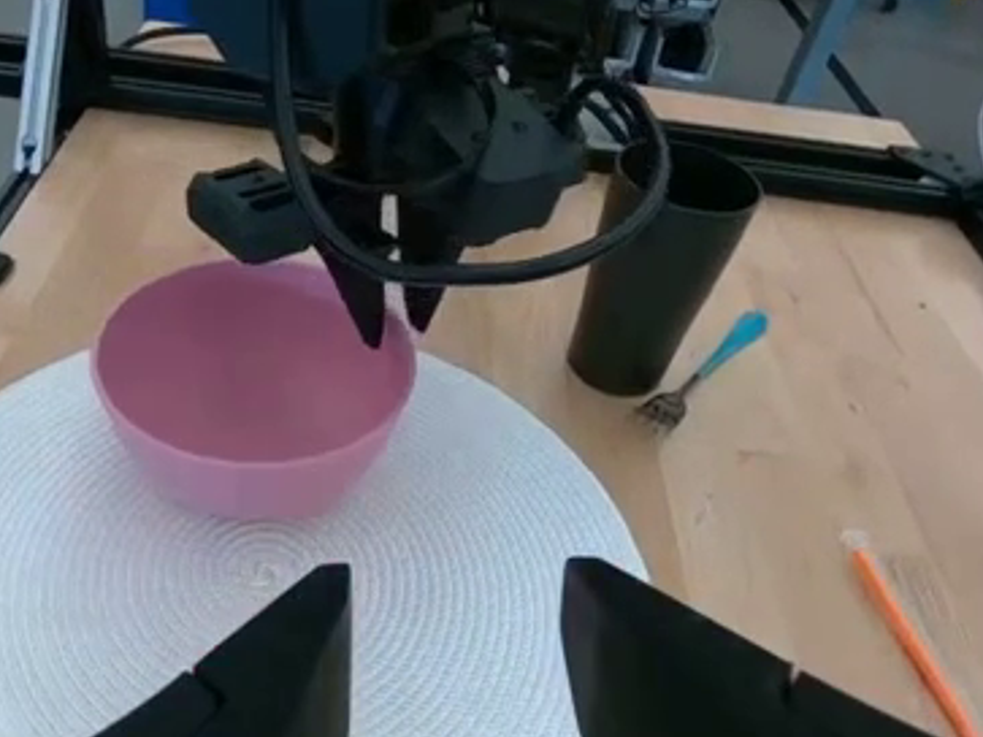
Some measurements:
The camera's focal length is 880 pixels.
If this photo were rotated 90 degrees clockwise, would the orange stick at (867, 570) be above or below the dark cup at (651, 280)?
Below
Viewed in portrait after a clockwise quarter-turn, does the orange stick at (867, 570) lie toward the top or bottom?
Bottom
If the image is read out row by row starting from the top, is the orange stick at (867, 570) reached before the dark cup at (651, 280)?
No
